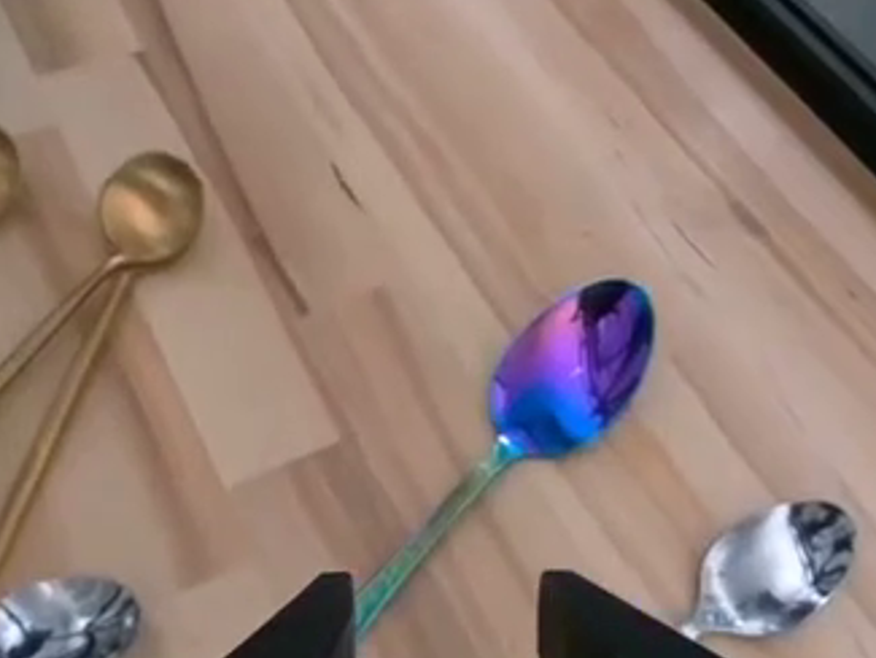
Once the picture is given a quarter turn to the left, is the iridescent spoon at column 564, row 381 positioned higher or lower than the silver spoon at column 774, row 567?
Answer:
lower
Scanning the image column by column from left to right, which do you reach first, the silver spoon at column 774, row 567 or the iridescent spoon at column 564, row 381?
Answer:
the iridescent spoon
